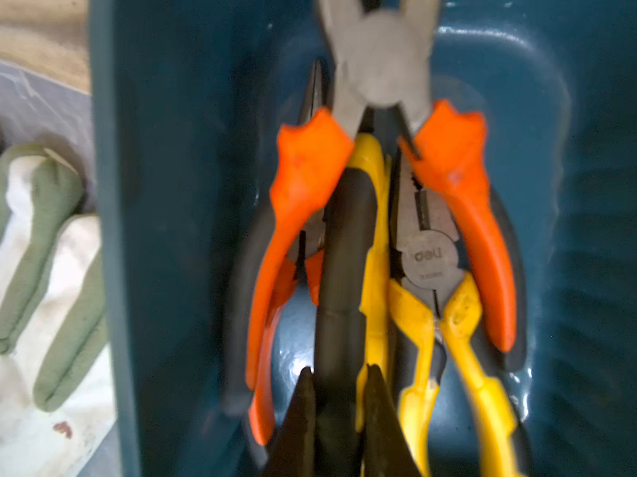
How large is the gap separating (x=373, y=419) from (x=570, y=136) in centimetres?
12.7

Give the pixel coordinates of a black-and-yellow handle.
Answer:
[345,256]

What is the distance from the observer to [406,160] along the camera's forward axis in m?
0.09

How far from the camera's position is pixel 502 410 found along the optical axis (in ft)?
0.28

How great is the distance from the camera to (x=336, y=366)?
0.07 metres

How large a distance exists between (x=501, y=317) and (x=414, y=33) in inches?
3.35

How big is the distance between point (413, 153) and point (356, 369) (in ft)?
0.20

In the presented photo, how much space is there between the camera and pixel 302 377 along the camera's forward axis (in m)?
0.08

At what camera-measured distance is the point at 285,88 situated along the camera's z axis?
11.6 centimetres

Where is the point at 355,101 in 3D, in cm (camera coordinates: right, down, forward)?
(1.1, -3.7, 7.6)

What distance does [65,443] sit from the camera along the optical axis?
14.7cm

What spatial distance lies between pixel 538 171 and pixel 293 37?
0.12 m

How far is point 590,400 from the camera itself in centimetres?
9.7

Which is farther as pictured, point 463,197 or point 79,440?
point 79,440

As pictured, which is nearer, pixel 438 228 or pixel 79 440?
pixel 438 228

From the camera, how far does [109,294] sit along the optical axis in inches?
2.54

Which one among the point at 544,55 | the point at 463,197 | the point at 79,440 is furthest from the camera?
the point at 79,440

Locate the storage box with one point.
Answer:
(155, 214)

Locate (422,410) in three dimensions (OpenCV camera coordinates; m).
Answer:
(0.034, 0.052, 0.085)
